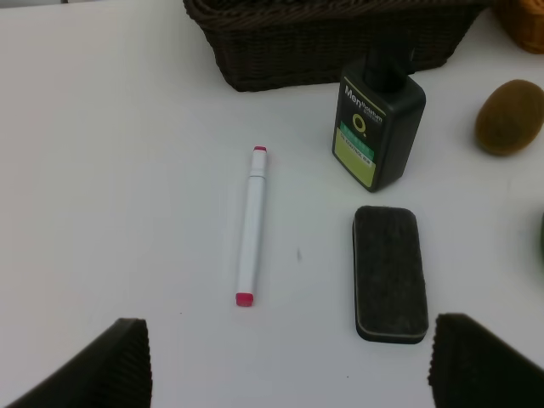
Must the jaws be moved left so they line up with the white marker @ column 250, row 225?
Yep
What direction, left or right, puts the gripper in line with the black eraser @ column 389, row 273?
The answer is right.
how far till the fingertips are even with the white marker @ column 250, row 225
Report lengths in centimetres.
Estimated 27.9 cm.
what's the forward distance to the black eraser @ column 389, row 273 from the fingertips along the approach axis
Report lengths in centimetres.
About 23.0 cm.
